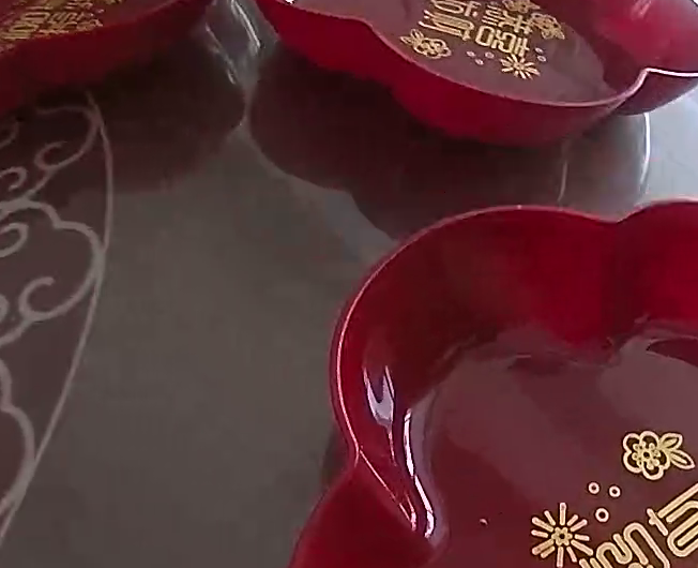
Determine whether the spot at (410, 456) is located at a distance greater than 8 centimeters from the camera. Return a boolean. true
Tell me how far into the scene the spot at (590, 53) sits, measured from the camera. 25 centimeters
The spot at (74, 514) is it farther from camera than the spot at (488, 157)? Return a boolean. false
